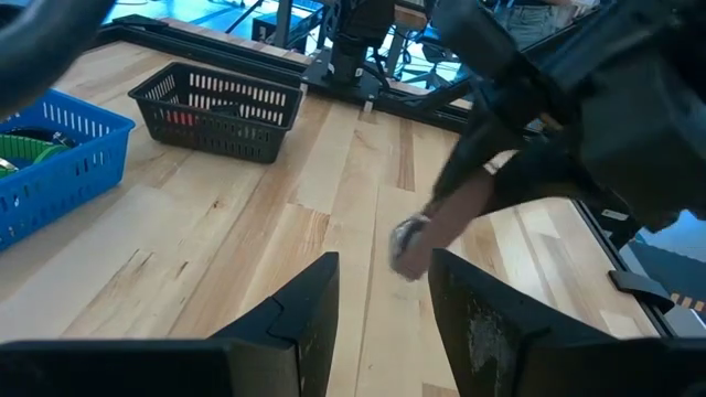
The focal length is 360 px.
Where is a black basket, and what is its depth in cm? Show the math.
Position in the image: (228, 121)
Edge pixels: (129, 93), (290, 128)
Size in the image = √((290 - 129)² + (128 - 93)²) = 165 px
Real size ≈ 15.1 cm
Distance = focal length × real size / size in the image = 360 × 15.1 / 165 = 32.9 cm
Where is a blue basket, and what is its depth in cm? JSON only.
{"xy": [55, 185], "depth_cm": 24.5}
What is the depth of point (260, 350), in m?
0.041
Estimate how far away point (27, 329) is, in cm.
20.2
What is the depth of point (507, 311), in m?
0.067
